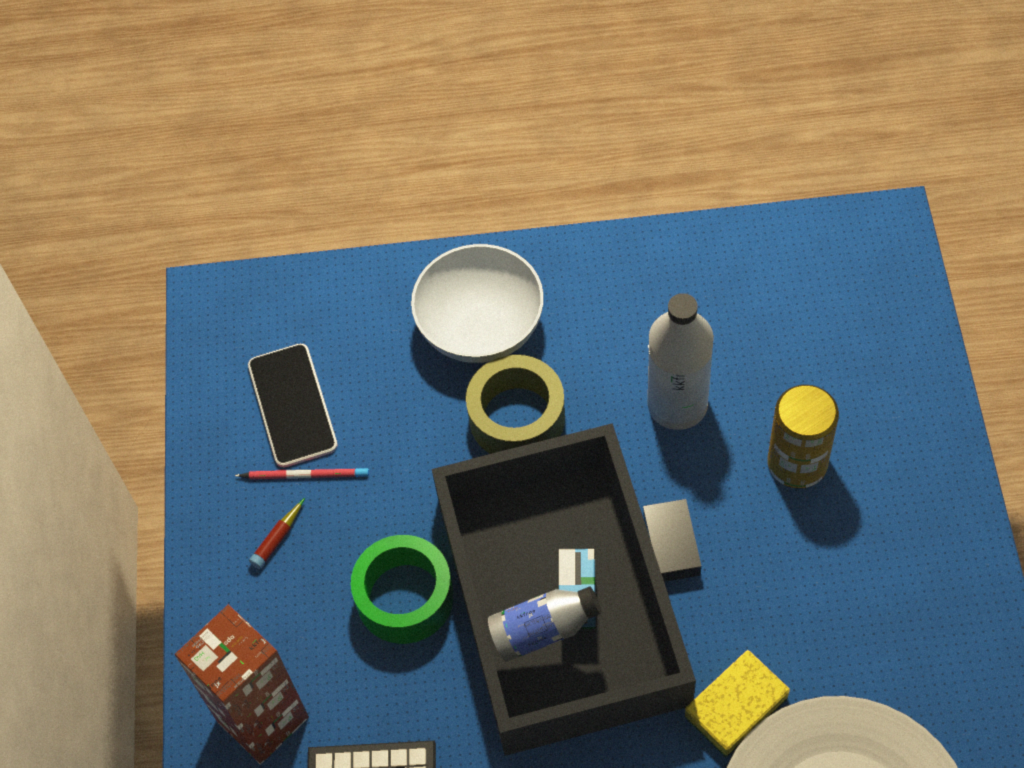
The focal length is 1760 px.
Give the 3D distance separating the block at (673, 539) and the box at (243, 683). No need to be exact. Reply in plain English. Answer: ~49 centimeters
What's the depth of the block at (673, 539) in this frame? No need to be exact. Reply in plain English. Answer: I'd estimate 187 centimeters.
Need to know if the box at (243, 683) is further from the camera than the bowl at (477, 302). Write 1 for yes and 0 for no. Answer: 0
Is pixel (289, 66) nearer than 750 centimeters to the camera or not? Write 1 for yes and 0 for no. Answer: 1
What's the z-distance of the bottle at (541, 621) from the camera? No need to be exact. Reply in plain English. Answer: Around 175 centimeters.
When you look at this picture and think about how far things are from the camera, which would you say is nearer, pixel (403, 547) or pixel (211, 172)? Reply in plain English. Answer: pixel (403, 547)
